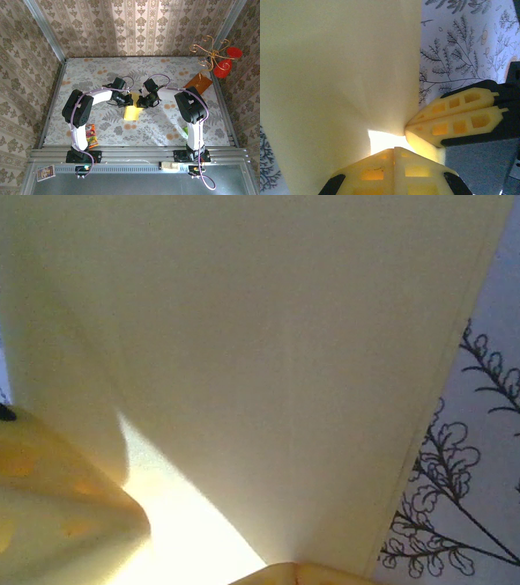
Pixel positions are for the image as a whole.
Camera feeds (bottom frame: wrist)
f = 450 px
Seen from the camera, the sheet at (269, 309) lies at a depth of 77 millimeters.
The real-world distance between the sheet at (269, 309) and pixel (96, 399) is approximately 71 millimeters.
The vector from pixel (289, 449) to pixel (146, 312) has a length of 45 millimeters.
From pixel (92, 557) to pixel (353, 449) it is 48 millimeters.
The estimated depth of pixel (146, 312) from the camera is 101 millimeters.
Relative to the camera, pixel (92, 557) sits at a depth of 77 millimeters.
